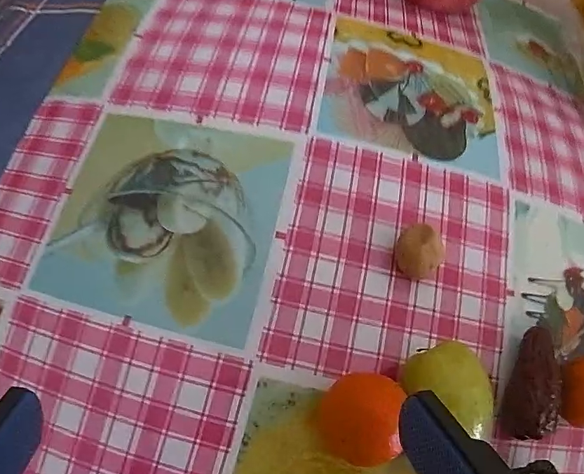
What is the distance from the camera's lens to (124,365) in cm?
17.7

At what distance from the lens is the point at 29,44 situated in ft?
0.86

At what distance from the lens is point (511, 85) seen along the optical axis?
0.28 metres

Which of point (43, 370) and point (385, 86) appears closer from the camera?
point (43, 370)

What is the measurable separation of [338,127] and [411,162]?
4.5 centimetres

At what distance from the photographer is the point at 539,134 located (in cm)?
25.6

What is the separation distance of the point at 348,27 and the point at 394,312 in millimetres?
199

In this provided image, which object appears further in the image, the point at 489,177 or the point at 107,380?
the point at 489,177

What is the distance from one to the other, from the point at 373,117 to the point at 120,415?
0.682ft

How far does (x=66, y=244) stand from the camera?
0.20 meters

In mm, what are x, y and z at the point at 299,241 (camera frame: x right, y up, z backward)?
(3, -2, -211)

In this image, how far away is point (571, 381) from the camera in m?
0.17

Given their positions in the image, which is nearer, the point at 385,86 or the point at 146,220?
the point at 146,220

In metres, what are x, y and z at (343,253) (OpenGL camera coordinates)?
(0.026, -0.008, -0.211)

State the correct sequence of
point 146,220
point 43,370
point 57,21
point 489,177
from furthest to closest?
point 57,21 → point 489,177 → point 146,220 → point 43,370

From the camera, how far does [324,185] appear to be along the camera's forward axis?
0.23m

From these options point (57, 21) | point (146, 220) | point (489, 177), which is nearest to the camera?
point (146, 220)

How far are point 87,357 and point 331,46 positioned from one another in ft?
0.78

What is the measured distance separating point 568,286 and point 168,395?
0.23 metres

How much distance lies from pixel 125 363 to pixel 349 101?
19.0 centimetres

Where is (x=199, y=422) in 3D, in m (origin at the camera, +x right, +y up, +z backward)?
(-0.038, -0.080, -0.171)

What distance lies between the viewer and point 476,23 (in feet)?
1.03

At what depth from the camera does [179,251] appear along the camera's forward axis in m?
0.20
